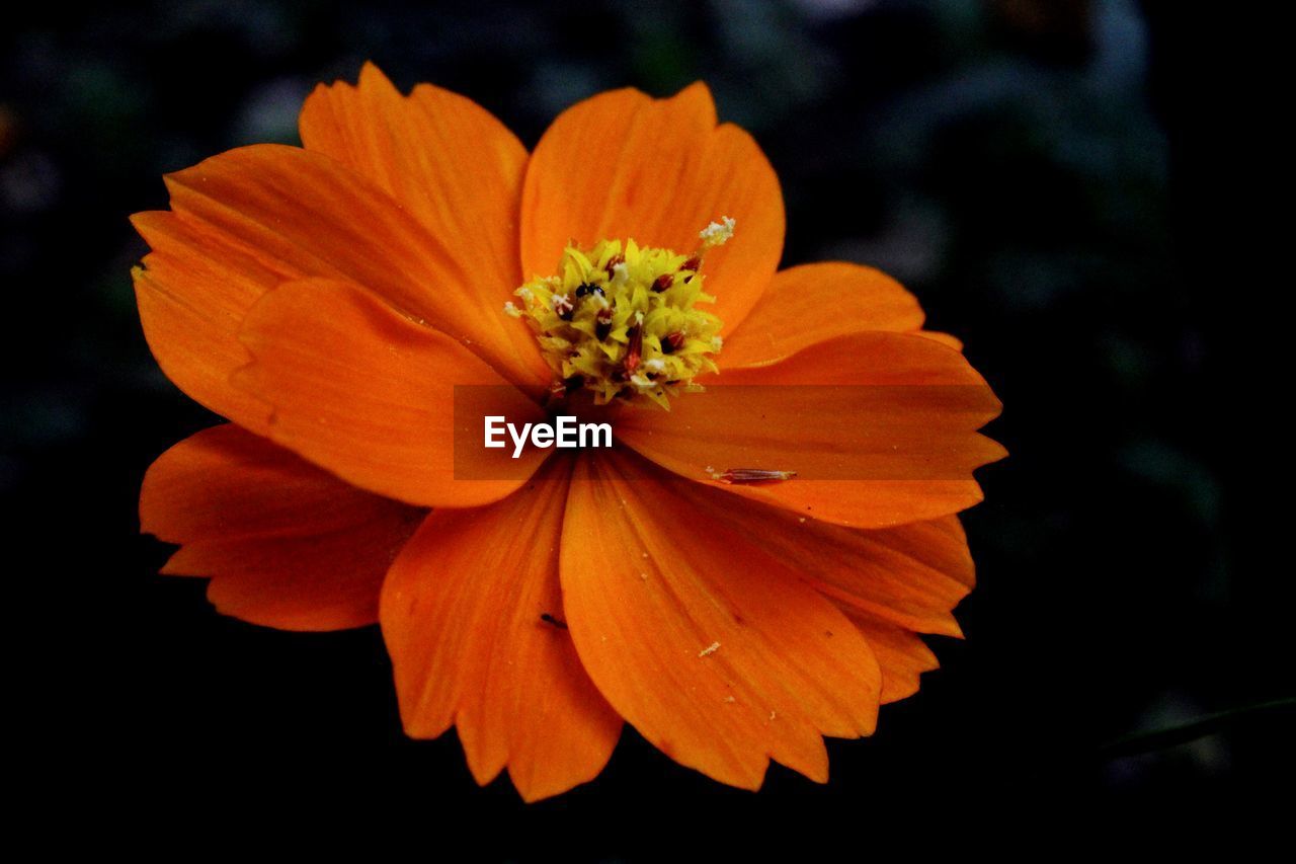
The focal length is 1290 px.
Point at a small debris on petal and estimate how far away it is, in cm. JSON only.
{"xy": [749, 475], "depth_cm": 8.4}
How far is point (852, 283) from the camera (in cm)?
9.3
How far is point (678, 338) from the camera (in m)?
0.085
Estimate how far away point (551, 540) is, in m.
0.082
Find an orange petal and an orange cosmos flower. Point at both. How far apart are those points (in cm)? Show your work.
Orange petal: pixel (837, 429), depth ≈ 8.6 cm
Orange cosmos flower: pixel (561, 546), depth ≈ 8.0 cm
Gap across the image ≈ 2.0 cm
Depth gap = 8.6 - 8.0 = 0.6 cm
Straight-line distance = √(gap across the image² + depth gap²) = √(2.0² + 0.6²) = 2.1 cm
